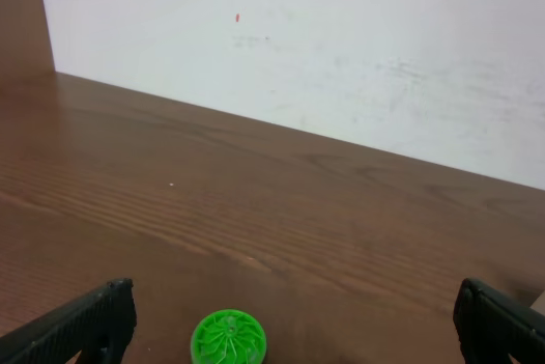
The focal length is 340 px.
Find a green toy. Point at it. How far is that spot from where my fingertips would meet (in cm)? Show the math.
Where the fingertips would meet: at (287, 296), depth ≈ 9.5 cm
Green toy: at (229, 341), depth ≈ 22.7 cm
Forward = object depth - fingertip depth = 22.7 - 9.5 = 13.2 cm
Right of the fingertips ≈ -4.1 cm
Down from the fingertips ≈ 7.7 cm
Total distance = √(forward² + right² + down²) = √(13.2² + (-4.1)² + 7.7²) = 15.8 cm
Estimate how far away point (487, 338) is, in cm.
8.2
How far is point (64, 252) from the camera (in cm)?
29.6
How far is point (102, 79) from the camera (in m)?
0.633
